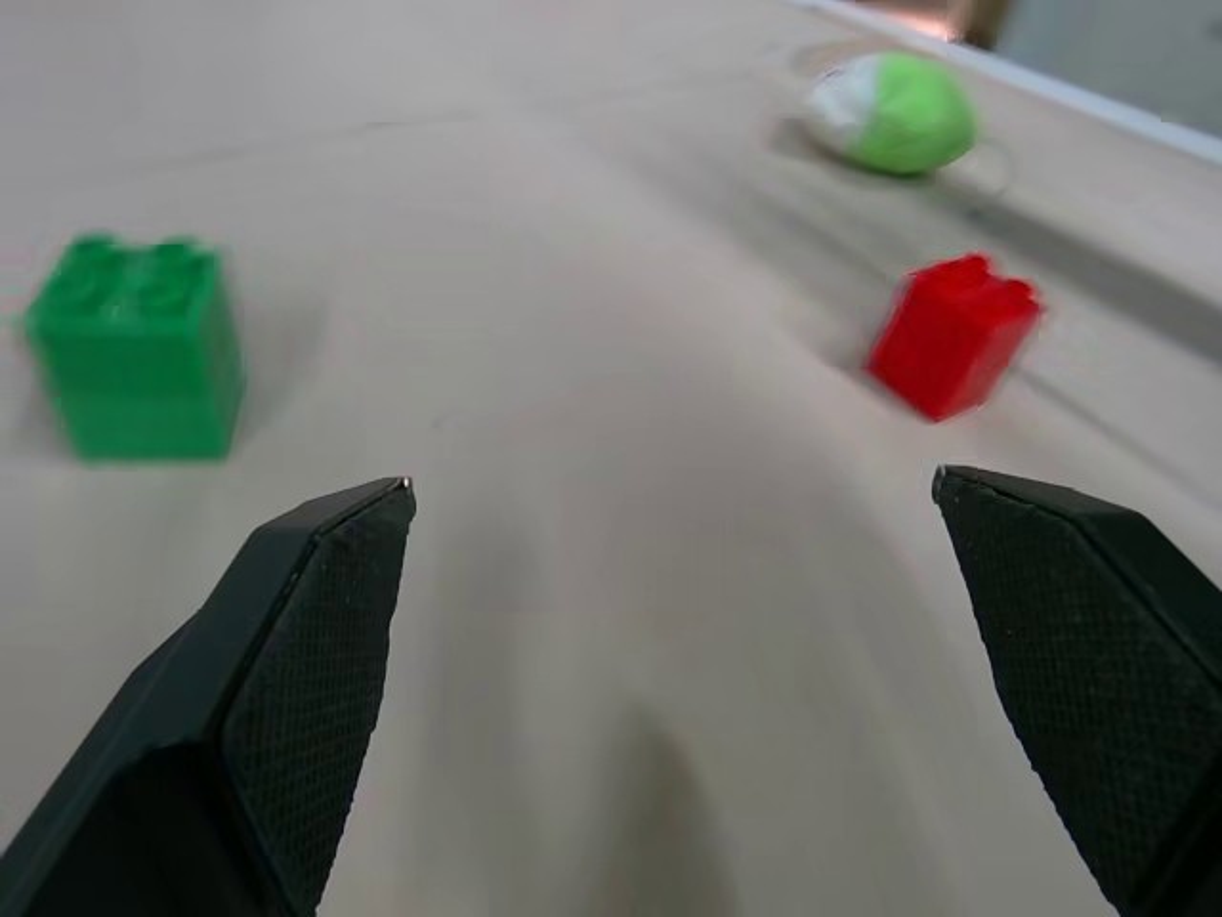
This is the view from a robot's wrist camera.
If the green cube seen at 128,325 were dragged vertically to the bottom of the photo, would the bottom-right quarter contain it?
No
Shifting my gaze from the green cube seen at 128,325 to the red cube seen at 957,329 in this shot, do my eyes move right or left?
Right
